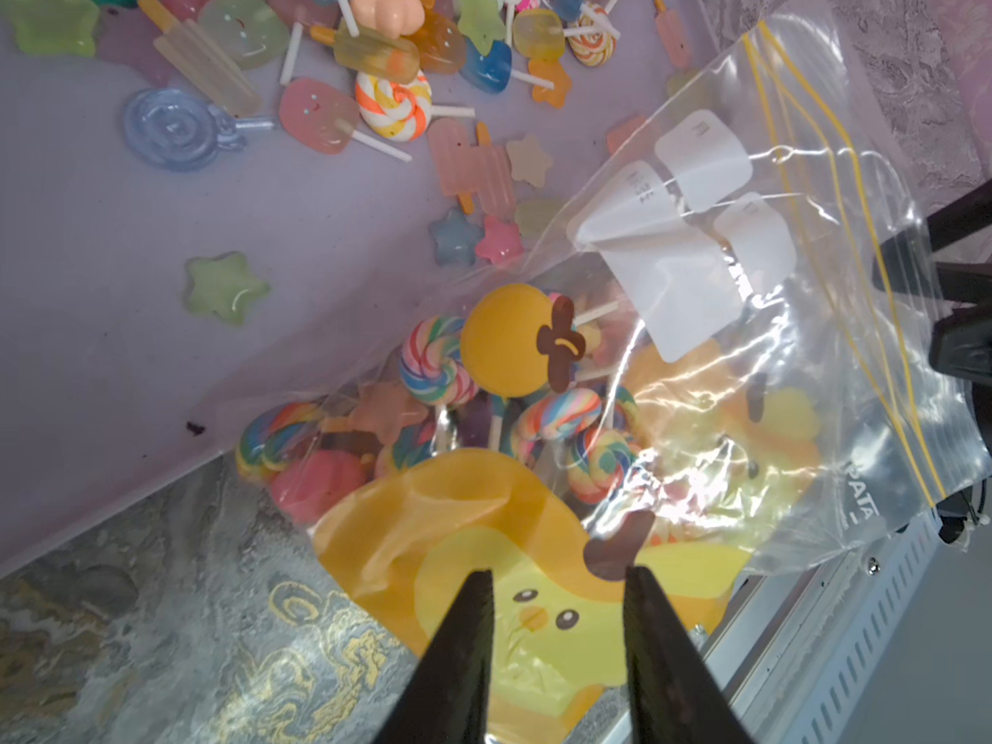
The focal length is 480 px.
Getting the fingertips onto the lilac tray at [55, 368] requires moving 134 millimetres to the left, 20 millimetres up and 46 millimetres forward.
The gripper's remaining advance to be level with the ziploc bag at [669, 398] is 51 millimetres.
To aim the arm at the ziploc bag at [669, 398], jog it 31 millimetres to the right and 7 millimetres up.
